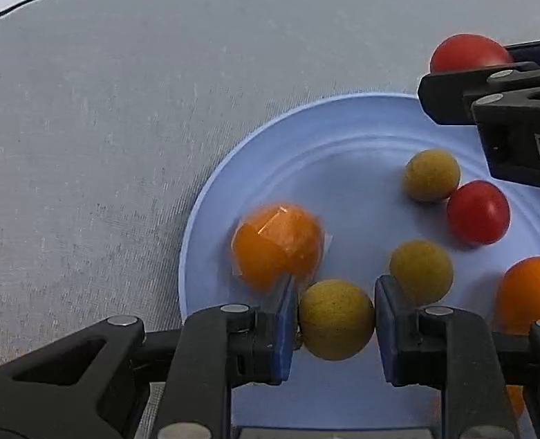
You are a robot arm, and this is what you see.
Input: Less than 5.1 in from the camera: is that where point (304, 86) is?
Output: No
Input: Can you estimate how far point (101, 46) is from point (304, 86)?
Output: Just about 5.3 in.
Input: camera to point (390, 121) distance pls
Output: The depth is 10.4 in.
